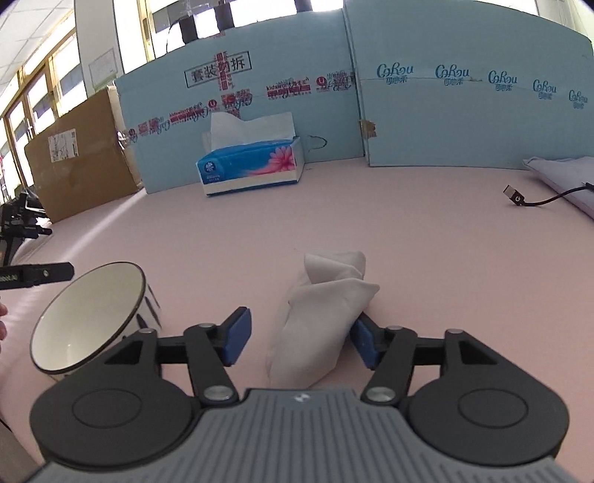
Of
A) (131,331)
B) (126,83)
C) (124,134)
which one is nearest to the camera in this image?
(131,331)

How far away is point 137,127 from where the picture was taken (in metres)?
0.465

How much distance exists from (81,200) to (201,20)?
0.563 m

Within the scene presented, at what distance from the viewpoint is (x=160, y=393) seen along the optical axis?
0.172ft

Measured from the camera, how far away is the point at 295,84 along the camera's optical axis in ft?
1.349

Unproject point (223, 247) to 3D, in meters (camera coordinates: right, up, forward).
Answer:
(-0.079, -0.001, 0.285)

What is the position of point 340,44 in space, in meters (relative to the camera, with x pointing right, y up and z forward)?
(0.068, 0.333, 0.361)

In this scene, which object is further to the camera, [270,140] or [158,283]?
[270,140]

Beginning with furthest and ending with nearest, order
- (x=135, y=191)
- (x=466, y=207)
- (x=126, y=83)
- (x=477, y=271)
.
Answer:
(x=135, y=191) > (x=126, y=83) > (x=466, y=207) > (x=477, y=271)

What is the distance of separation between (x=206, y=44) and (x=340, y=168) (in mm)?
335

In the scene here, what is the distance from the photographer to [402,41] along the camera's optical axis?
291mm

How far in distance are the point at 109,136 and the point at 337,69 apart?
0.526 metres

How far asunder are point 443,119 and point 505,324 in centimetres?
32.4

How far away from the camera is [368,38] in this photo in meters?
0.302

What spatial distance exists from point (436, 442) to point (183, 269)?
0.873 feet

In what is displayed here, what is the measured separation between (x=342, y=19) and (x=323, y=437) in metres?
0.506

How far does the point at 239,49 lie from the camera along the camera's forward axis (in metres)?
0.382

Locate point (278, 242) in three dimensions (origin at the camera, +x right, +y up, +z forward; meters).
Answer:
(-0.020, 0.004, 0.274)

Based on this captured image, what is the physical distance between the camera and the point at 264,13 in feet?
6.118

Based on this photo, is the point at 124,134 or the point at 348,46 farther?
the point at 124,134

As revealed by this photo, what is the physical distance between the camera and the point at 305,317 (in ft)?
0.417

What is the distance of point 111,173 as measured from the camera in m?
0.555

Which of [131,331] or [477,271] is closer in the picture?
[131,331]
